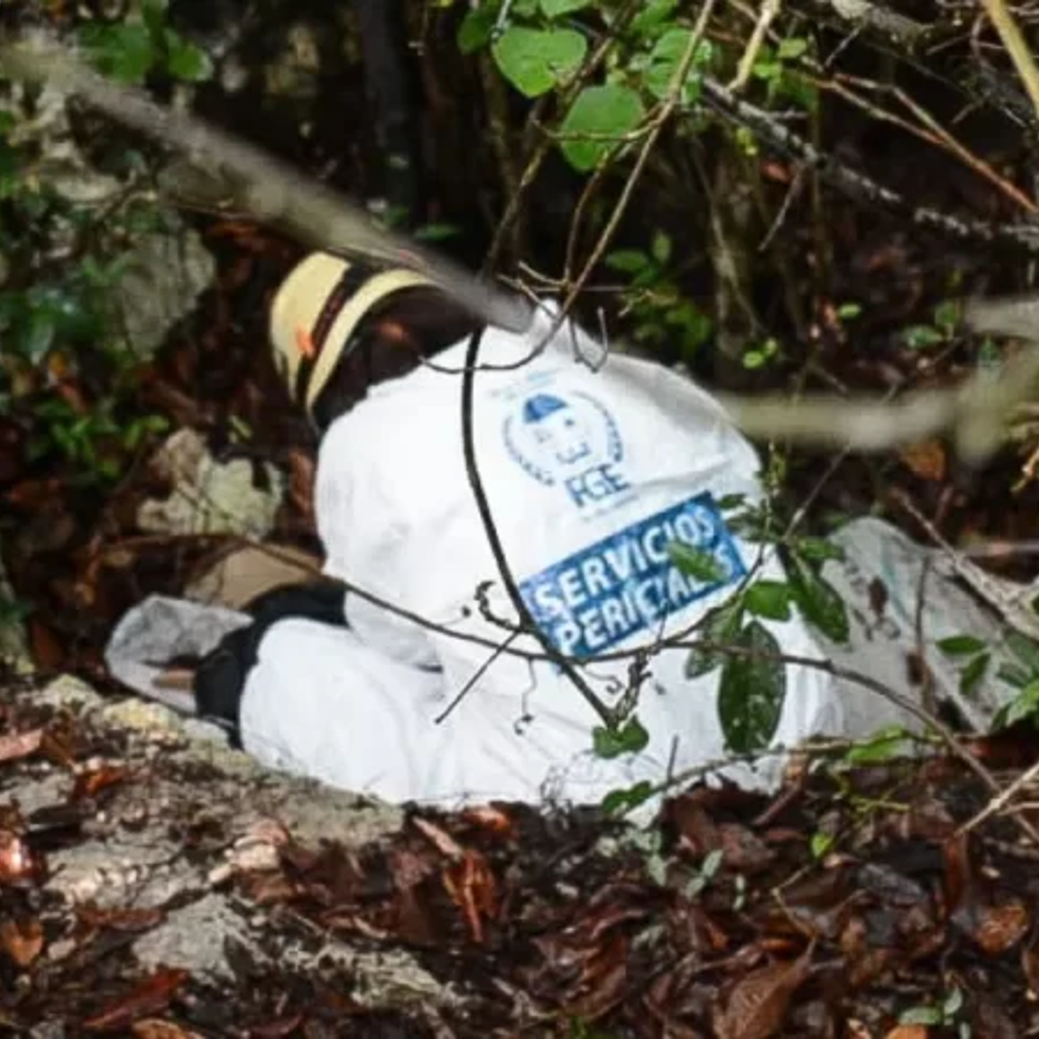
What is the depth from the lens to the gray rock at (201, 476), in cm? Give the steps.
Edges: (138, 506), (281, 505)
Real size across the line of sight ≈ 26.3 cm
Size in pixels = √((281 − 138)² + (506 − 505)²) = 143 px
Focal length ≈ 2020 px
Distance = focal length × real size / size in pixels = 2020 × 26.3 / 143 = 371.5 cm
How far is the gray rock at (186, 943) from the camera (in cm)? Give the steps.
Edges: (132, 947), (256, 947)
Real size across the line of sight ≈ 13.2 cm
Size in pixels = 256 − 132 = 124 px
Distance = focal length × real size / size in pixels = 2020 × 13.2 / 124 = 215.0 cm
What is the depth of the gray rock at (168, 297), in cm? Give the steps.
Edges: (212, 252), (127, 344)
Real size across the line of sight ≈ 23.2 cm
Size in pixels = √((212 − 127)² + (344 − 252)²) = 125 px
Distance = focal length × real size / size in pixels = 2020 × 23.2 / 125 = 374.9 cm
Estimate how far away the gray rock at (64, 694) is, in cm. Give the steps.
Edges: (34, 693), (105, 701)
Real size across the line of sight ≈ 9.6 cm
Size in pixels = √((105 − 34)² + (701 − 693)²) = 71 px
Distance = focal length × real size / size in pixels = 2020 × 9.6 / 71 = 273.1 cm
